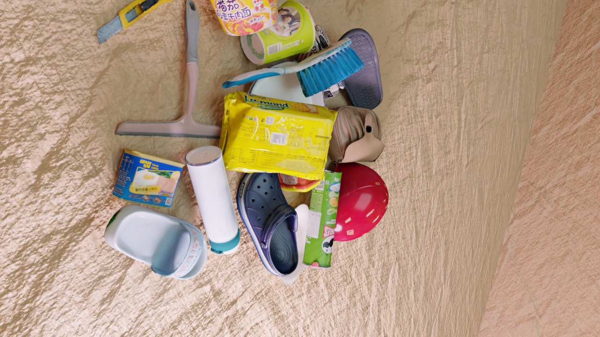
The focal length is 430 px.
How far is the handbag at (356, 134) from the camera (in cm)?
111.9
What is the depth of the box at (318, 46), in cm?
98.7
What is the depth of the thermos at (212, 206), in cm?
82.8
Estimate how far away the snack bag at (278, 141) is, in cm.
86.1
